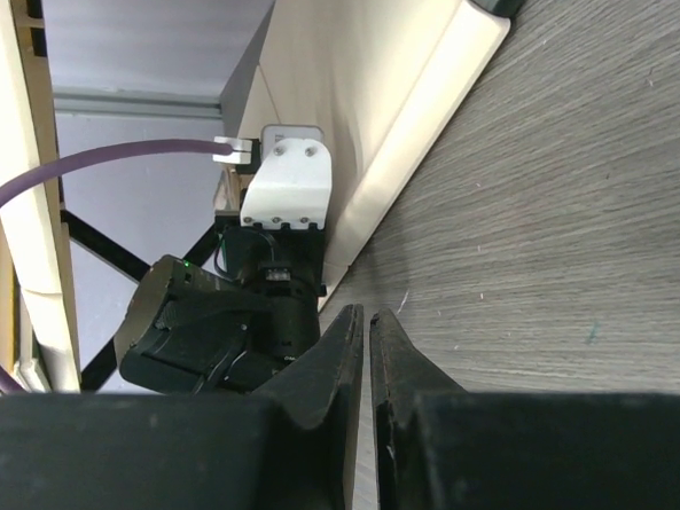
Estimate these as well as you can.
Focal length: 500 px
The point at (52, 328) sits 349 mm from the camera.
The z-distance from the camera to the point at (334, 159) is 376 mm.
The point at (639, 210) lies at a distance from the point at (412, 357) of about 145 mm.
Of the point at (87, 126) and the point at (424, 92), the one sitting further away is the point at (87, 126).
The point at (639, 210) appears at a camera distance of 191 mm.
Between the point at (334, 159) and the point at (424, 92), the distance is 122 mm.
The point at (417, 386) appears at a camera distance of 85 mm.
